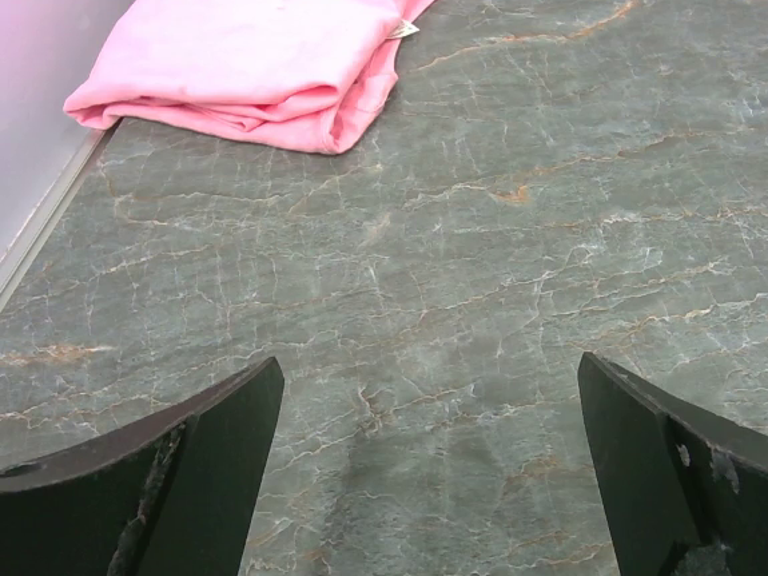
Left or right: which way must the jaws travel to line up with the cloth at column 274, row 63?
a. right
b. left
Answer: b. left
The cloth: how far in front of the fingers, along the direction the hand points?
a. 77 cm
b. 23 cm
c. 43 cm
d. 13 cm
Answer: b. 23 cm
